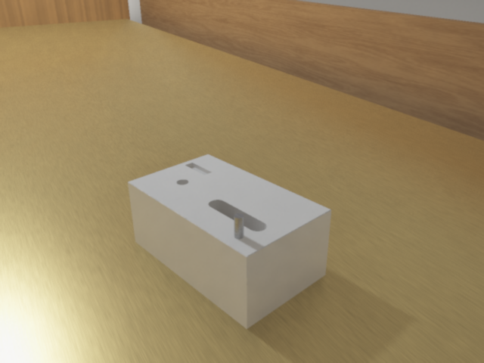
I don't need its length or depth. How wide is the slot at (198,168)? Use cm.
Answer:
0.9
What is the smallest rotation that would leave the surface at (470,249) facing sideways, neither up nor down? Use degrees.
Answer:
90
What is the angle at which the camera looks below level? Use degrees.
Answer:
26
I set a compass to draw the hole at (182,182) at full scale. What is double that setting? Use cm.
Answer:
1.0
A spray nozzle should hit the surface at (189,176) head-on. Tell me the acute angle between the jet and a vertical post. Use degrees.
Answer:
2
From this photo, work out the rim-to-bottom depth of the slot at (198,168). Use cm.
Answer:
0.4
